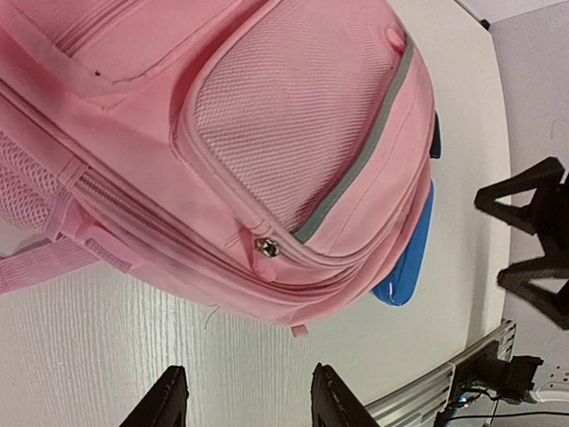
Question: What distance along the pointing axis separates the jaws from the metal zip slider at 267,247?
Answer: Roughly 8.2cm ahead of the tips.

Question: Am I to the right of the grey strip at 305,232, meaning I should slide left? (Y/N)
Answer: N.

Question: How much approach distance remains between the fingertips and the grey strip at 305,232?
Answer: About 9.0cm along the axis.

